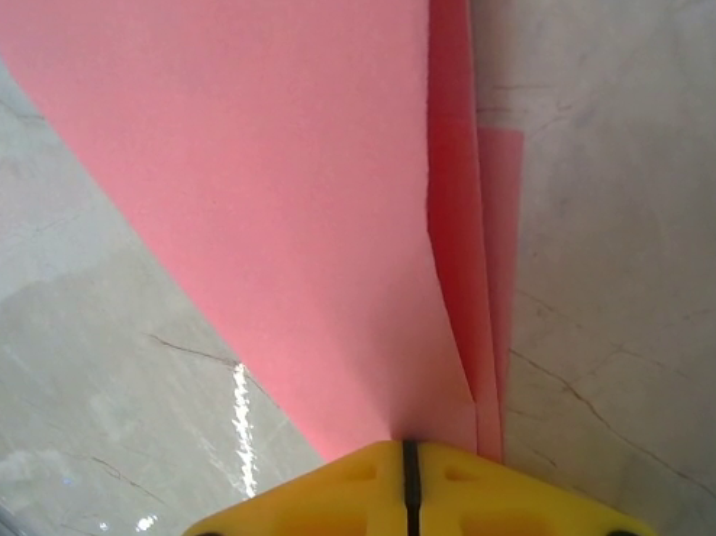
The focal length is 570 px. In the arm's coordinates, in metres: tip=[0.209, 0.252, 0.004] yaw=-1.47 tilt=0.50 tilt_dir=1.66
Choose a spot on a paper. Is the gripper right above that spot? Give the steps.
Paper: pixel (231, 63)
Going straight down, the gripper lands at: (418, 467)
Offset right in the picture ≈ -0.030 m
Offset up in the picture ≈ 0.062 m
Picture right, in the arm's axes = (cos(yaw), sin(yaw)) = (cos(-1.47), sin(-1.47)) = (0.101, -0.995)
Picture up, in the arm's axes = (-sin(yaw), cos(yaw)) = (0.995, 0.101)
Move = offset right × picture right + offset up × picture up = -0.030 × (0.101, -0.995) + 0.062 × (0.995, 0.101) = (0.059, 0.036) m
Goal = tip + move = (0.209, 0.252) + (0.059, 0.036) = (0.268, 0.288) m
Length of the move = √(0.059² + 0.036²) = 0.069 m
Lined up (within 0.02 m)? 0.069 ≥ 0.02, so no
